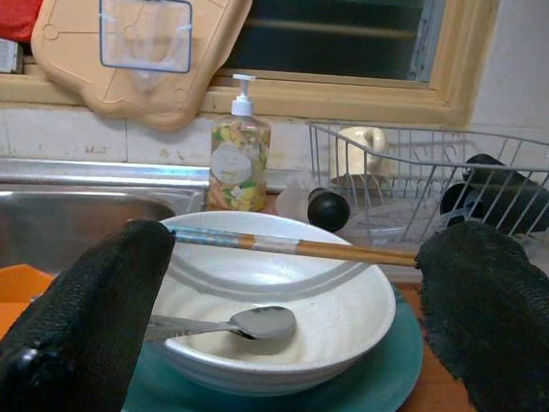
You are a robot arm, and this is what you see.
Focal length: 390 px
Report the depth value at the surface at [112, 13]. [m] About 0.522 m.
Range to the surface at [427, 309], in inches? About 3.6 in.
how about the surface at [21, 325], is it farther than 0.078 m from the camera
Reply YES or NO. NO.
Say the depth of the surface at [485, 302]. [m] About 0.073 m.
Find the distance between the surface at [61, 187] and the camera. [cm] About 56.0 cm.
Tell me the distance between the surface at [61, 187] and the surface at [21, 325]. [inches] About 22.5 in.
